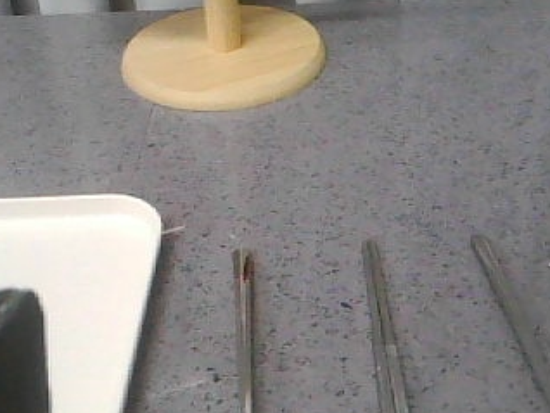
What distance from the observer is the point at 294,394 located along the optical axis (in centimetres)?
37.7

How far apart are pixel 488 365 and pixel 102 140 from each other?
287mm

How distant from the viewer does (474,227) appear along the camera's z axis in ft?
1.499

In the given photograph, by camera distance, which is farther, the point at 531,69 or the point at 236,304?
the point at 531,69

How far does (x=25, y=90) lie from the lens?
60.8cm

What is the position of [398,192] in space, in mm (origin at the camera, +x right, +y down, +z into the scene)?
(70, -8, 485)

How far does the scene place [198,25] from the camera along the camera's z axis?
2.130 ft

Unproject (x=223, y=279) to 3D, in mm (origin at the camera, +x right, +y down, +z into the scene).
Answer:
(-26, 36, 439)

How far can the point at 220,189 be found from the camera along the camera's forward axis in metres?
0.499

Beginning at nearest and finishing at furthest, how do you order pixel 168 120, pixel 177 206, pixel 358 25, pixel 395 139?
pixel 177 206
pixel 395 139
pixel 168 120
pixel 358 25

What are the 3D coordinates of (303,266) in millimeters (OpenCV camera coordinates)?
(15, 31, 442)

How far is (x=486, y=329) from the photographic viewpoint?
1.312 ft

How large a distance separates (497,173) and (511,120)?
6.1cm

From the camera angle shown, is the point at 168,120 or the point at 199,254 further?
the point at 168,120

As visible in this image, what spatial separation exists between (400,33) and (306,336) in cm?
31.9

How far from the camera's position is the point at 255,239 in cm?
46.2

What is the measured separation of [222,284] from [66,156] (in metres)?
0.161

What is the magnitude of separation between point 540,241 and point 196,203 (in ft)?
0.622

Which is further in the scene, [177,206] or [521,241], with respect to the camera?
[177,206]

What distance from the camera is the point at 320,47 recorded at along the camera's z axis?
2.008 ft

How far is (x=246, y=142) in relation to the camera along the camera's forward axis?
1.763 ft

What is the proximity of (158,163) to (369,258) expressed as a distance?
0.156 metres

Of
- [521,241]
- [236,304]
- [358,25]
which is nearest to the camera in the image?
[236,304]
